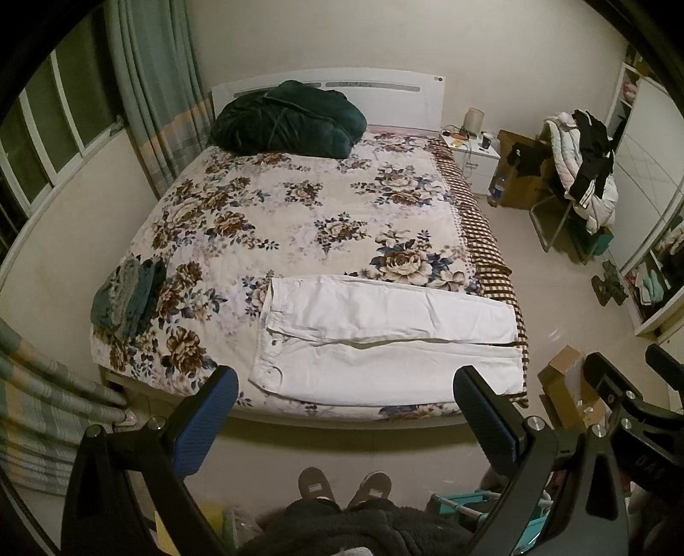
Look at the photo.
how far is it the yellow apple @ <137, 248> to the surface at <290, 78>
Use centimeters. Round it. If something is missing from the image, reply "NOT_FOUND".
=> NOT_FOUND
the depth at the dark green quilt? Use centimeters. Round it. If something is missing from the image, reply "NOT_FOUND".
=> 159 cm
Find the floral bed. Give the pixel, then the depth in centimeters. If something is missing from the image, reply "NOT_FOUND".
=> <299, 214>, 133 cm
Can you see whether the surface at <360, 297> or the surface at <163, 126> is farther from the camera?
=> The surface at <163, 126>
